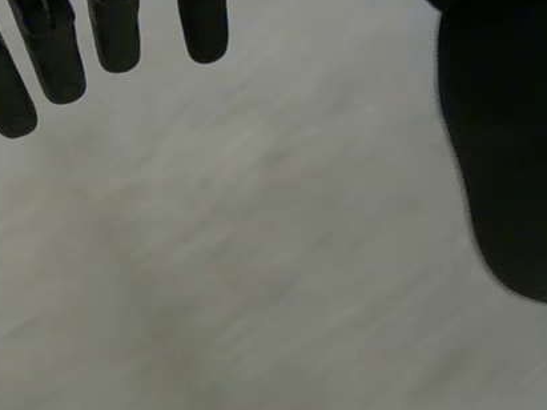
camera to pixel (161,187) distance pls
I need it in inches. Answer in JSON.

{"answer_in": 27.8}

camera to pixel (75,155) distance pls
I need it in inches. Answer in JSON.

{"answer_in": 26.5}

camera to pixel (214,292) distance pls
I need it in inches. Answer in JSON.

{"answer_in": 26.8}

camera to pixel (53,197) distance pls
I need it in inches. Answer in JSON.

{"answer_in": 25.2}

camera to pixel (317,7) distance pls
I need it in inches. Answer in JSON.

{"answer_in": 37.0}

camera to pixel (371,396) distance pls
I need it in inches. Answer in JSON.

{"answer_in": 28.2}

